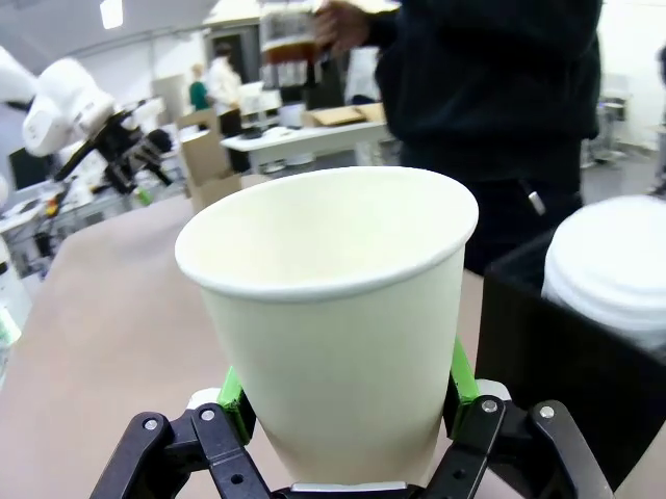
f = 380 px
Question: Can you estimate how far the point at <548, 241> is from the empty cup near <333, 301>?
A. 17.1 cm
B. 10.8 cm
Answer: A

Question: Report the depth value at the empty cup near <333, 301>.
A. 6.7 cm
B. 2.1 cm
C. 3.1 cm
D. 4.5 cm
Answer: A

Question: Estimate the camera's range to the point at <578, 232>.
A. 15.9 cm
B. 8.7 cm
Answer: A

Question: How much depth separates the point at <548, 241> from the point at <30, 75>?
A. 18.4 cm
B. 9.5 cm
C. 70.1 cm
D. 36.0 cm
Answer: D

Question: Depth estimate for the point at <107, 53>, please.
A. 110.8 cm
B. 440.5 cm
C. 175.5 cm
D. 278.0 cm
Answer: B

